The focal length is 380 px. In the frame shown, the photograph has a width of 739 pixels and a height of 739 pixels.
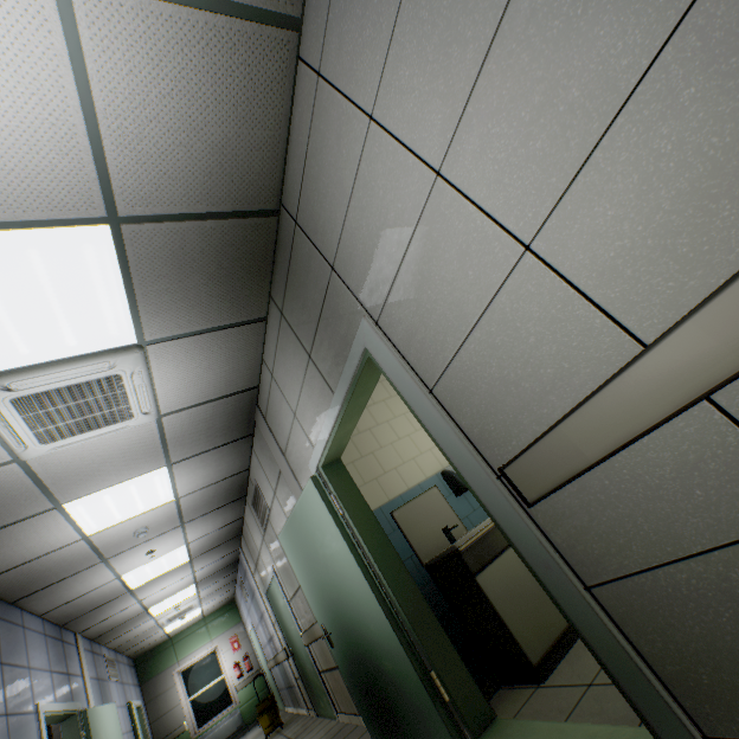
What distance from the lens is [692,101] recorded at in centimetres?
86

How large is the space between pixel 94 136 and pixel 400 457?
11.2 feet

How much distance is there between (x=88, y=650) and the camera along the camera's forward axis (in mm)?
7148

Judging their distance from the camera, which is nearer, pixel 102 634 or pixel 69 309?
pixel 69 309

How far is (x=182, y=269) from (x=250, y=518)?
5.26 metres

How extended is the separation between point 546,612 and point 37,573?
18.0ft

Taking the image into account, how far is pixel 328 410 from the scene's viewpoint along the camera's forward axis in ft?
9.11

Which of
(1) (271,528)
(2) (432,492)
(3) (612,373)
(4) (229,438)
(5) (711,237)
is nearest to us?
(5) (711,237)

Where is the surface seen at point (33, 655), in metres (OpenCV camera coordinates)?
(-4.30, 3.66, 4.85)

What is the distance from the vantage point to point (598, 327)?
1.15 meters

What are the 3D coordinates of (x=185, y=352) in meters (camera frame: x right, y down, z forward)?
(-1.51, -0.14, 3.09)

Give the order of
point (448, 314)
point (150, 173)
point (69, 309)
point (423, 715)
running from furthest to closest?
point (423, 715)
point (69, 309)
point (150, 173)
point (448, 314)

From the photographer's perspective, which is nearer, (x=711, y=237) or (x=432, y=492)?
(x=711, y=237)

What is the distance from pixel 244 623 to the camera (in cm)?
1226

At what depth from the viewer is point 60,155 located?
1738mm

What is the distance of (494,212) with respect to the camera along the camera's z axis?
4.35 feet

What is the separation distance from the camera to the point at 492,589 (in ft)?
9.24

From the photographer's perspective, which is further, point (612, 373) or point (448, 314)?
point (448, 314)

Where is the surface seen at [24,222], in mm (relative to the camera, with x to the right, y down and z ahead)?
(-1710, -730, 1860)

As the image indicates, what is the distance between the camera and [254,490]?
569 cm

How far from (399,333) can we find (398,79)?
1059 millimetres

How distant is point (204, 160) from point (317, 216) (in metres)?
0.68

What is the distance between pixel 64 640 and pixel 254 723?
7824mm
